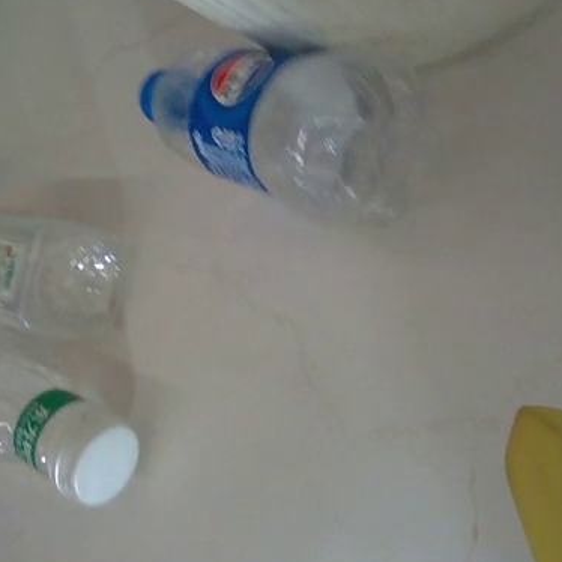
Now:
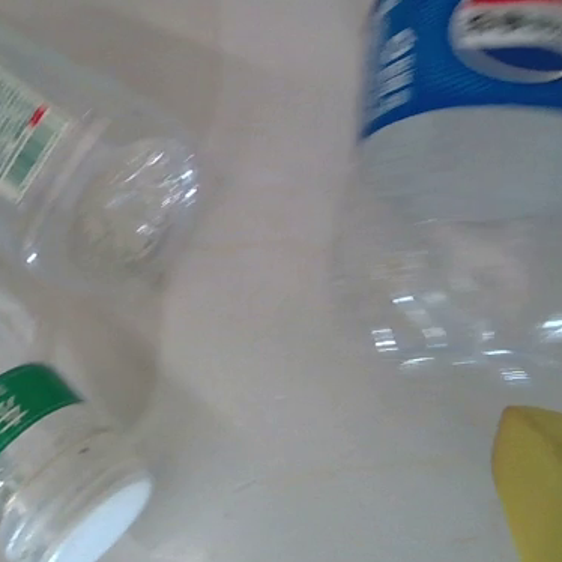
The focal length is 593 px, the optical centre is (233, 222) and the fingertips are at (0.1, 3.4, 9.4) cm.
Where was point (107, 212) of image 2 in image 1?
[65, 288]
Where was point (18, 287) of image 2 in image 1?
[42, 358]
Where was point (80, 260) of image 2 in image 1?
[59, 320]
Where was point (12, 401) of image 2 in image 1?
[42, 408]
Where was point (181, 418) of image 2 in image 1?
[150, 396]
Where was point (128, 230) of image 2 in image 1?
[84, 296]
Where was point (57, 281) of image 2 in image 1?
[47, 334]
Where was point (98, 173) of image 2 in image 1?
[46, 268]
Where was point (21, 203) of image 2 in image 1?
[12, 297]
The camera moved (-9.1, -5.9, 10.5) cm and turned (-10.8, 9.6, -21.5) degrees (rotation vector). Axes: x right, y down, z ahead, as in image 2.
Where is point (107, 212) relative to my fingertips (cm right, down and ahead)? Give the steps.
Same point in image 1: (65, 288)
Lens distortion: small
Corrected for the turn = (65, 288) rotated by (10.8, -9.6, 21.5) degrees = (-41, 88)
Parallax in x = -41 − 107 = -148 px
Pixels from centre = -41 − 233 = -274 px
Depth = (focal length × move right − pixels from centre × move ahead) ÷ parallax = (593 × (-9.1) − (-274) × 10.5) ÷ (-148) = (-5396.3 − (-2877)) ÷ (-148) = -2519.3 ÷ (-148) = 17.0 cm
Right of the camera = (x − centre x) × depth ÷ focal length = (107 − 233) × 17.0 ÷ 593 = -3.6 cm
Down from the camera = (y − centre y) × depth ÷ focal length = (212 − 222) × 17.0 ÷ 593 = -0.3 cm
From the fingertips = (right, down, depth) − fingertips = (-3.6, -0.3, 17.0) − (0.1, 3.4, 9.4) = (-3.7, -3.7, 7.6) cm
Would the fingertips close on that exact spot? no
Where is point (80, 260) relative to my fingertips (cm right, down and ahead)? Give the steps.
Same point in image 1: (59, 320)
Lens distortion: small
Corrected for the turn = (59, 320) rotated by (10.8, -9.6, 21.5) degrees = (-58, 118)
Parallax in y = 118 − 260 = -142 px
Pixels from centre = 118 − 222 = -104 px
Depth = (focal length × move down − pixels from centre × move ahead) ÷ parallax = (593 × (-5.9) − (-104) × 10.5) ÷ (-142) = (-3498.7 − (-1092)) ÷ (-142) = -2406.7 ÷ (-142) = 16.9 cm
Right of the camera = (x − centre x) × depth ÷ focal length = (80 − 233) × 16.9 ÷ 593 = -4.4 cm
Down from the camera = (y − centre y) × depth ÷ focal length = (260 − 222) × 16.9 ÷ 593 = 1.1 cm
From the fingertips = (right, down, depth) − fingertips = (-4.4, 1.1, 16.9) − (0.1, 3.4, 9.4) = (-4.5, -2.3, 7.5) cm
Would the fingertips close on that exact spot? no
